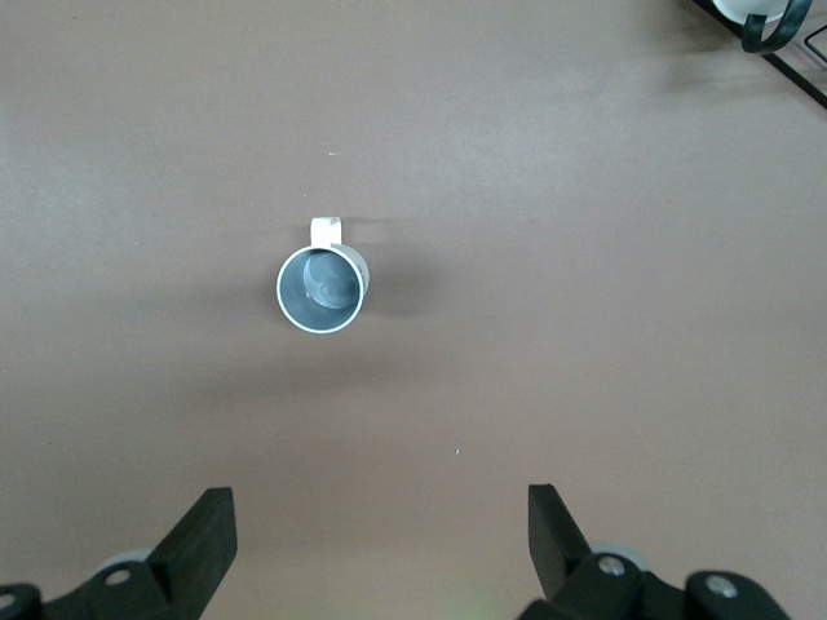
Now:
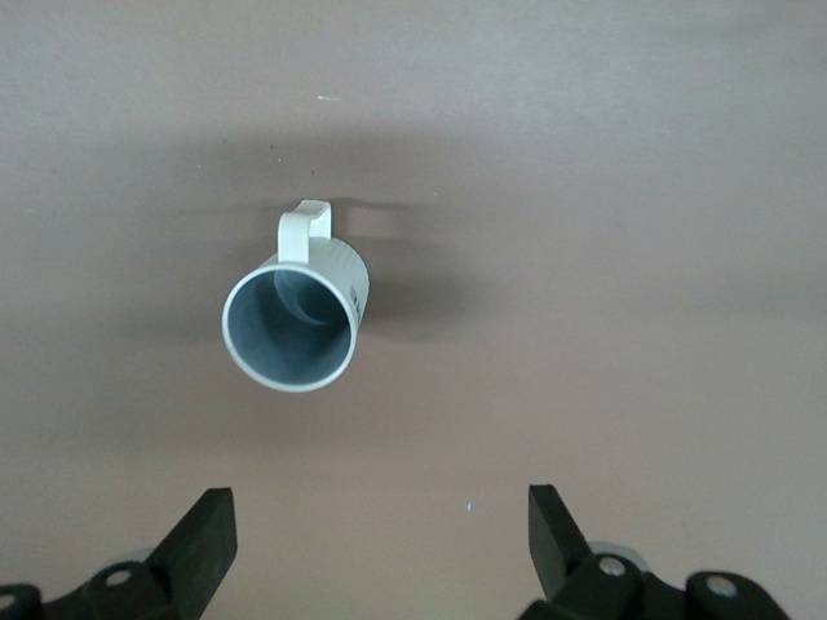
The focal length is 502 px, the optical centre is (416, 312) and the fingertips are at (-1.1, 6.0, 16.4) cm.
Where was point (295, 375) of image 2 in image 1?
[318, 323]
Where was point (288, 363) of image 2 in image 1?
[315, 316]
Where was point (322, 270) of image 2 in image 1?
[340, 249]
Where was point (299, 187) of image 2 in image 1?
[318, 211]
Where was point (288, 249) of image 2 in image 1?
[320, 237]
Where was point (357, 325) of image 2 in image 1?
[363, 292]
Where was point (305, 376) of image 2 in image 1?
[327, 324]
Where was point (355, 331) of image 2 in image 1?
[363, 295]
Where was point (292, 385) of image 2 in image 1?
[316, 329]
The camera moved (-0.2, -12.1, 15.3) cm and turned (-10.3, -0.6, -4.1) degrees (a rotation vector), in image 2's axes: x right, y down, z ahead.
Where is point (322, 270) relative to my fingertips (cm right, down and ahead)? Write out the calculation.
Match in image 1: (340, 249)
Lens distortion: small
With the camera's turn undone = (340, 249) rotated by (10.3, 0.6, 4.1) degrees = (351, 149)
Disparity in y = 149 - 270 = -121 px
Pixels from centre = 149 - 312 = -163 px
Depth = (focal length × move down - pixels from centre × move ahead) / disparity = (502 × (-12.1) - (-163) × 15.3) / (-121) = (-6074.2 - (-2493.9)) / (-121) = -3580.3 / (-121) = 29.6 cm
Right of the camera = (x - centre x) × depth / focal length = (322 - 416) × 29.6 / 502 = -5.5 cm
Down from the camera = (y - centre y) × depth / focal length = (270 - 312) × 29.6 / 502 = -2.5 cm
From the fingertips = (right, down, depth) - fingertips = (-5.5, -2.5, 29.6) - (-1.1, 6.0, 16.4) = (-4.4, -8.5, 13.2) cm
Between the fingers? no
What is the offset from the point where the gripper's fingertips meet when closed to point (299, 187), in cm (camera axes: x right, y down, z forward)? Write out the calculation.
Match in image 1: (318, 211)
Lens distortion: small
With the camera's turn undone = (318, 211) rotated by (10.3, 0.6, 4.1) degrees = (329, 106)
Disparity in y = 106 - 187 = -81 px
Pixels from centre = 106 - 312 = -206 px
Depth = (focal length × move down - pixels from centre × move ahead) / disparity = (502 × (-12.1) - (-206) × 15.3) / (-81) = (-6074.2 - (-3151.8)) / (-81) = -2922.4 / (-81) = 36.1 cm
Right of the camera = (x - centre x) × depth / focal length = (299 - 416) × 36.1 / 502 = -8.4 cm
Down from the camera = (y - centre y) × depth / focal length = (187 - 312) × 36.1 / 502 = -9.0 cm
From the fingertips = (right, down, depth) - fingertips = (-8.4, -9.0, 36.1) - (-1.1, 6.0, 16.4) = (-7.3, -15.0, 19.7) cm
Between the fingers? no
